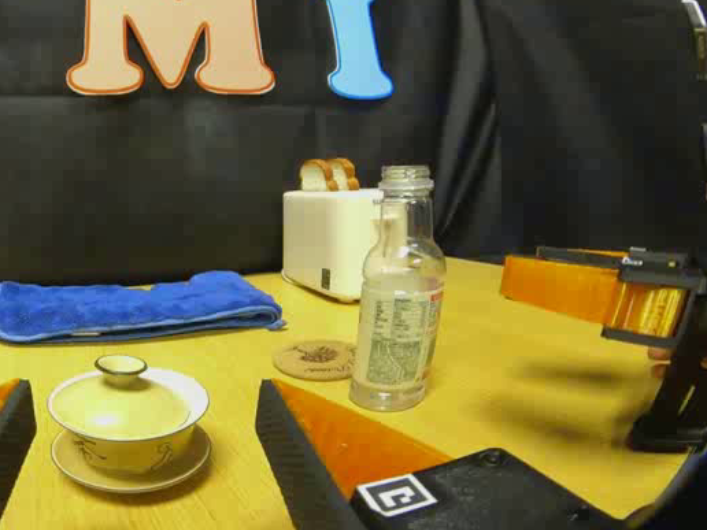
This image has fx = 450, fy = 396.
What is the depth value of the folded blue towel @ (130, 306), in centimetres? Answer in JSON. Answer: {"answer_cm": 41.3}
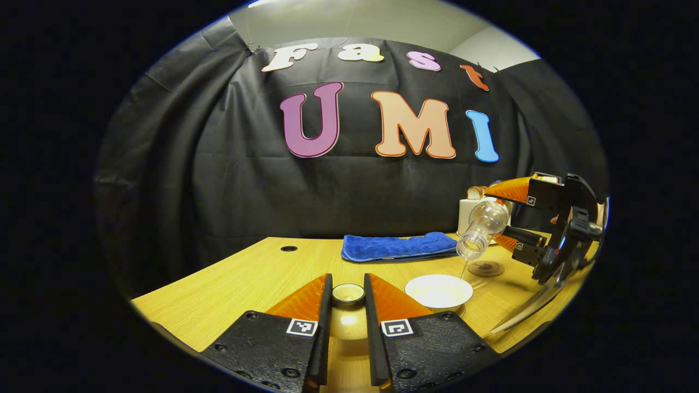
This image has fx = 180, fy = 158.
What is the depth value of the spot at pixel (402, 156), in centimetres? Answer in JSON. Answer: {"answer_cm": 58.6}
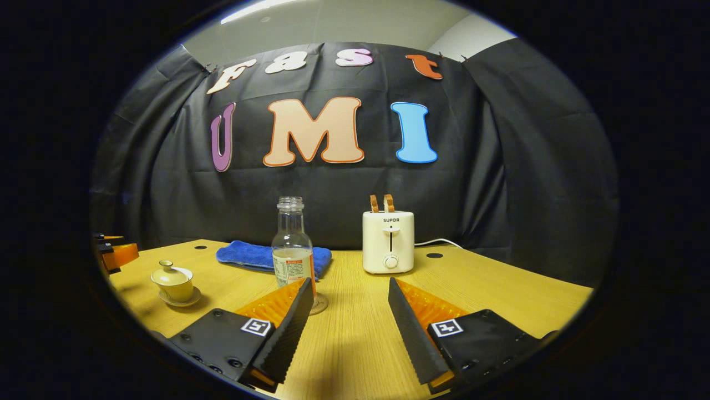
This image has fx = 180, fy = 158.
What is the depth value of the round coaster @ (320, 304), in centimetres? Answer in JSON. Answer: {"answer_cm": 25.2}
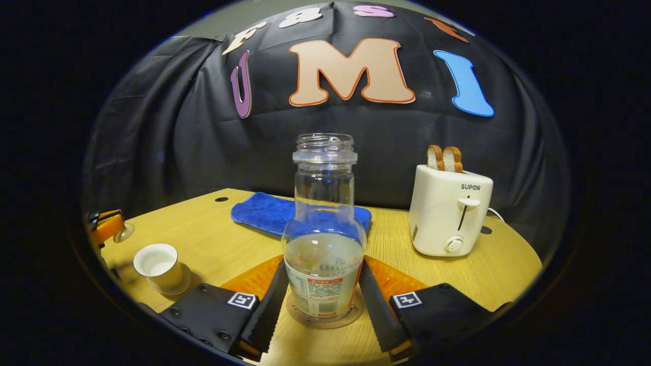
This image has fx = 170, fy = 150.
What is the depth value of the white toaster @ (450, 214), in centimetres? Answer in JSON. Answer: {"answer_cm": 19.5}
